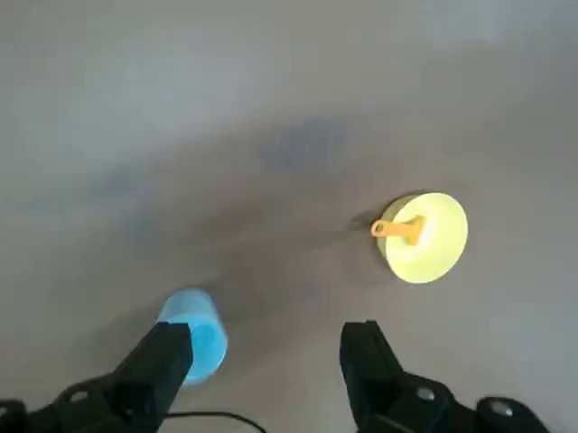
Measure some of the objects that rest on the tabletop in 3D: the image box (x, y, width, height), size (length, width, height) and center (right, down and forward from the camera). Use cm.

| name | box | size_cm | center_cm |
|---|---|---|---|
| blue plastic cup | [157, 288, 71, 98] | [7.6, 5.7, 7.7] | [-10.2, 12.1, 38.6] |
| yellow bowl | [378, 193, 90, 90] | [11.9, 11.7, 4.3] | [16.5, 2.5, 45.5] |

